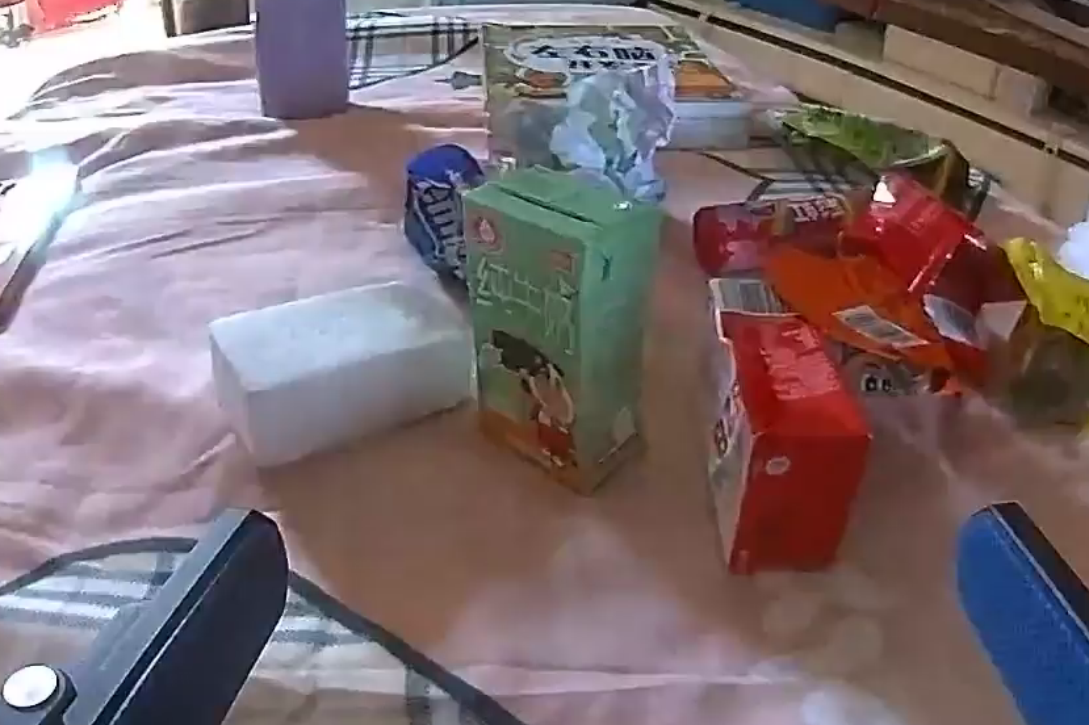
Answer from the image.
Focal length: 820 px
the green milk carton at (558,255) how wide
I need it in centimeters. Just the number. -> 5.8
What distance separates the green milk carton at (558,255) from the camera? I need it in centimeters. Just the number. -> 23.3
Between the white foam block at (318,374) and the red carton at (792,434), which is at greater depth? -> white foam block
What's the spatial distance between the white foam block at (318,374) and the green milk carton at (558,255)? I need it in centimeters. Just the number. -> 10.0
